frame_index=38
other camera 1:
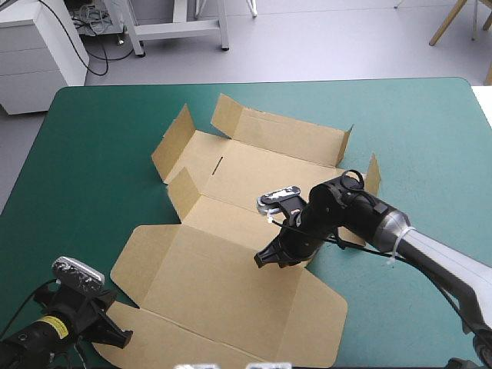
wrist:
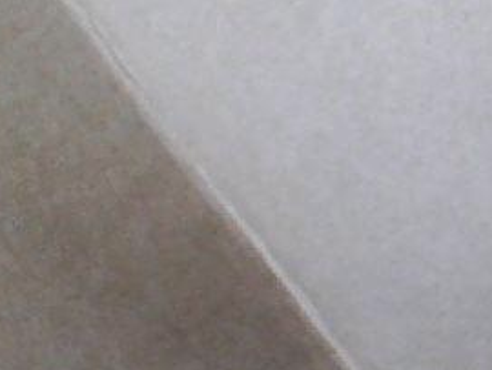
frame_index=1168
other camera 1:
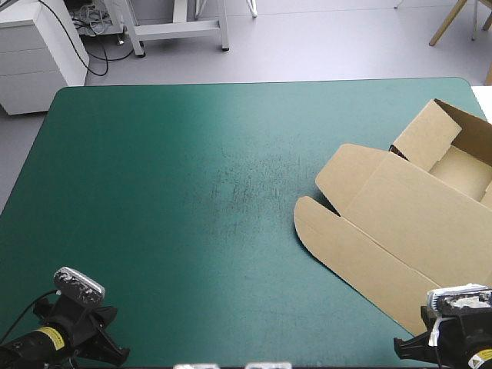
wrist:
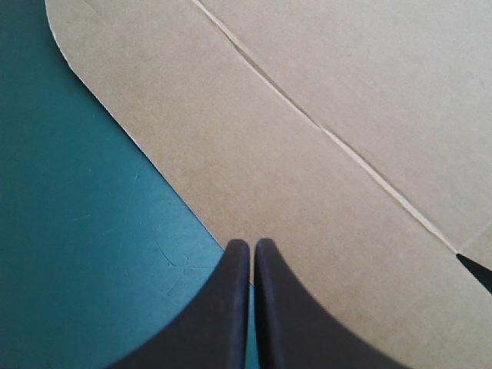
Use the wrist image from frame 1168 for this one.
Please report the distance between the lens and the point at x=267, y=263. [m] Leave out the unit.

0.100

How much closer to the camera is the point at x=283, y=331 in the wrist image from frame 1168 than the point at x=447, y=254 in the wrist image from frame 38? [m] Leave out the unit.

0.088

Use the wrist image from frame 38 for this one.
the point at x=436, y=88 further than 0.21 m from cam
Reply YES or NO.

NO

